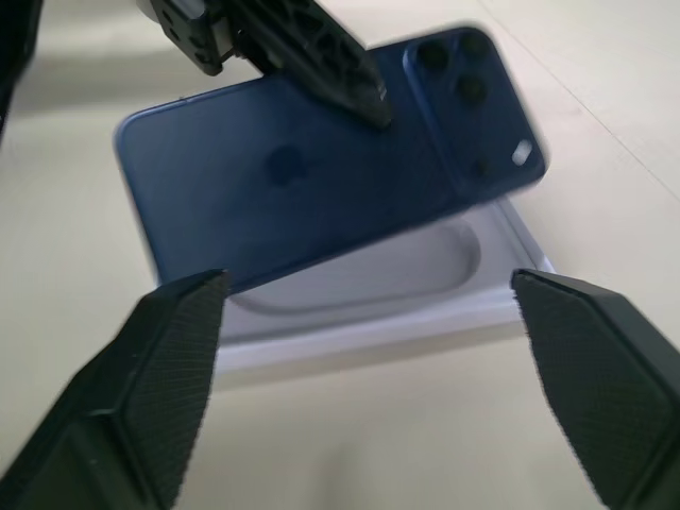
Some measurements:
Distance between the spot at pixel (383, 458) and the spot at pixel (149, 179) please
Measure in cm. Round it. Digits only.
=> 13
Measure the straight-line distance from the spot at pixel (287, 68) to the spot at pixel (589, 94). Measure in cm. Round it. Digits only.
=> 26
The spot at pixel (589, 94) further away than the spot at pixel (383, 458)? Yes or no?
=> yes
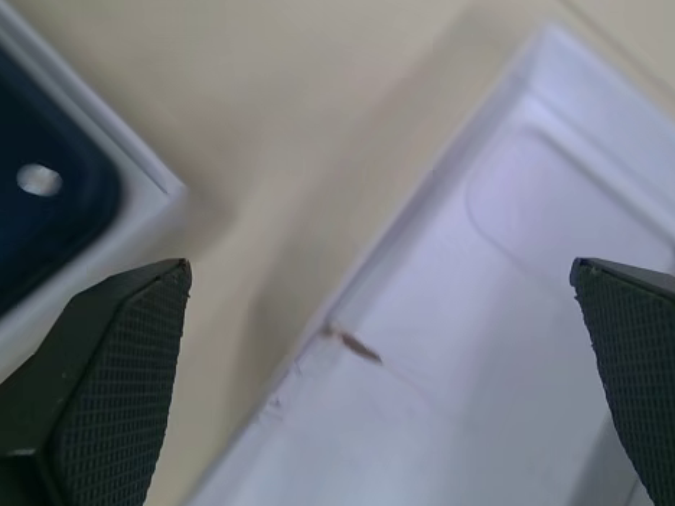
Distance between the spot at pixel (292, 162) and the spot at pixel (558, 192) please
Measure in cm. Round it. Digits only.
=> 9
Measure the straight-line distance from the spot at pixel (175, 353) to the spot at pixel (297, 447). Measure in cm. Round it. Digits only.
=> 5
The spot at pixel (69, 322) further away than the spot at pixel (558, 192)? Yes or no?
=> no
